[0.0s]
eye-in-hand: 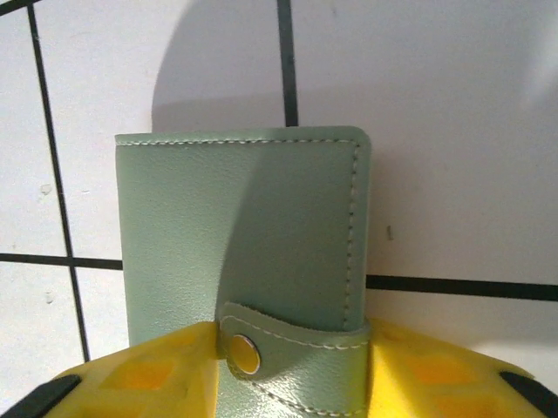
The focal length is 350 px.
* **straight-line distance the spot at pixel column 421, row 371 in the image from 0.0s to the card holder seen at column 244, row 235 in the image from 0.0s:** 47 millimetres
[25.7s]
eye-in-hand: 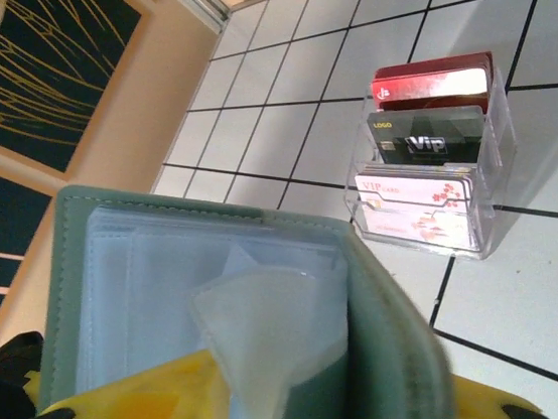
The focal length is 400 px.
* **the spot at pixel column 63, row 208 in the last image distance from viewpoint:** 111 millimetres
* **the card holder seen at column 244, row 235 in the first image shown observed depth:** 81 millimetres
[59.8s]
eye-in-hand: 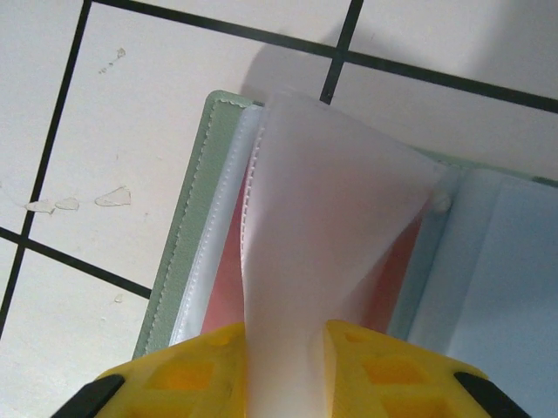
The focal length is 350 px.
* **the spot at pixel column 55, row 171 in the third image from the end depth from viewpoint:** 135 millimetres
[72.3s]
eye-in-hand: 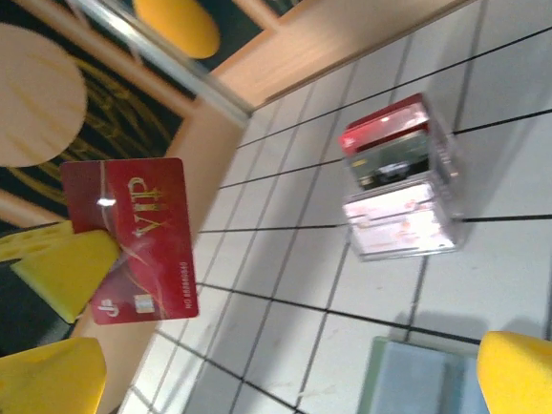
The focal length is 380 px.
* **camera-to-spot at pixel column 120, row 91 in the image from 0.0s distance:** 116 millimetres
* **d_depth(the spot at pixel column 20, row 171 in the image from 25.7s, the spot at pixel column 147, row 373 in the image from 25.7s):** 533 millimetres
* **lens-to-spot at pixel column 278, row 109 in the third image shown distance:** 111 millimetres
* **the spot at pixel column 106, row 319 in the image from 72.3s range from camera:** 190 millimetres
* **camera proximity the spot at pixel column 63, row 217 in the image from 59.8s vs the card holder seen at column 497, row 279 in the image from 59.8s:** the card holder seen at column 497, row 279 in the image from 59.8s
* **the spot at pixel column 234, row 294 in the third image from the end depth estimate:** 92 millimetres
